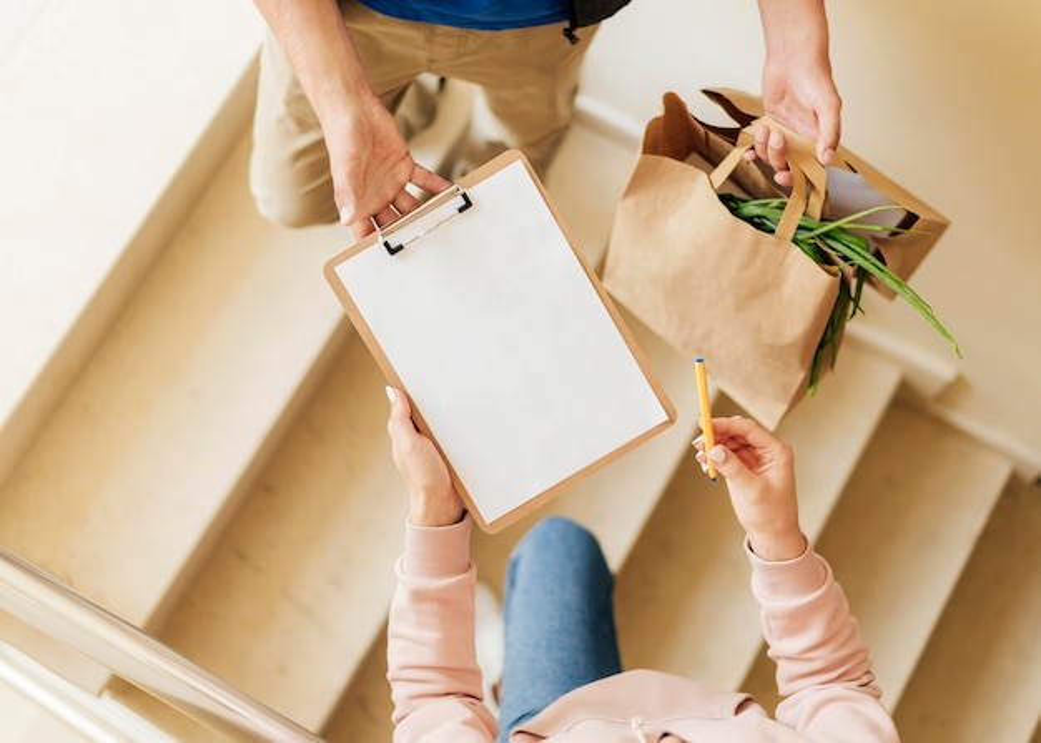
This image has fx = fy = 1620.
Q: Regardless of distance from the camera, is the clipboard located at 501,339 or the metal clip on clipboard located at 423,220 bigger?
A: The clipboard.
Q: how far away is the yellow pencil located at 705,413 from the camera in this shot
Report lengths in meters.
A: 1.47 m.
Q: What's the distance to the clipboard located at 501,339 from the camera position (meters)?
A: 1.51 m.
